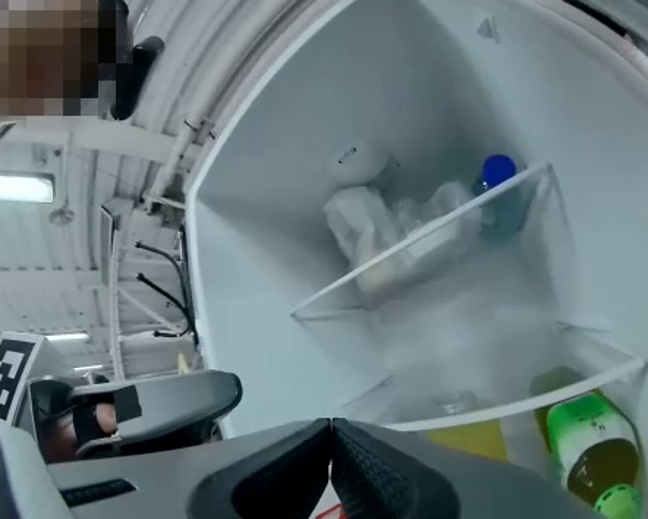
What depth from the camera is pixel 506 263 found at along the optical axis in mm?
386

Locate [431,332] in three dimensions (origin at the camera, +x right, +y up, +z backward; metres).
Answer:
(0.250, -0.161, -0.460)

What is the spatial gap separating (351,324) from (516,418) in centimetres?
41.4

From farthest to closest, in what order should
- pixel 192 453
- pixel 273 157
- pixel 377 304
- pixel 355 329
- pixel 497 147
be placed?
pixel 377 304, pixel 355 329, pixel 273 157, pixel 497 147, pixel 192 453

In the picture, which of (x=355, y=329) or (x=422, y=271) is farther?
(x=355, y=329)

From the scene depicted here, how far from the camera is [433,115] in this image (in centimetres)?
34.0

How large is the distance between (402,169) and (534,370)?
19.42 inches

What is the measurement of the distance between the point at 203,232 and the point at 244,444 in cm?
34.0

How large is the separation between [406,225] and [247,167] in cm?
27.3

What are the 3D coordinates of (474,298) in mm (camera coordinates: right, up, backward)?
(323, -72, -415)

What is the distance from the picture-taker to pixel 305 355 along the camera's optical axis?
34.7cm

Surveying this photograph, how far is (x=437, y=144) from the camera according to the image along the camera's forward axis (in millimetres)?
400

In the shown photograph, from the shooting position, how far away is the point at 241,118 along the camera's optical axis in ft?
0.94

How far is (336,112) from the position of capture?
313mm

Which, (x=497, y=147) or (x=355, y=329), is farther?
(x=355, y=329)

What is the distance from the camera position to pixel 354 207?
40.9 centimetres

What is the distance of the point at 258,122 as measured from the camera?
0.983ft

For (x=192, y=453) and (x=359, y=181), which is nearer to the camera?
(x=192, y=453)

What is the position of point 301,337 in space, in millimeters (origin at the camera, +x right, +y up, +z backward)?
(-40, -133, -361)

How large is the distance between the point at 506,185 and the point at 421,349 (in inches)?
15.81

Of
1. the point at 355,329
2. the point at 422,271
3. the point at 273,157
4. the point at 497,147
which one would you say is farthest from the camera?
the point at 355,329

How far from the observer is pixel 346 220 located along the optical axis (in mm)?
422

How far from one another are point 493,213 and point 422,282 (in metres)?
0.25
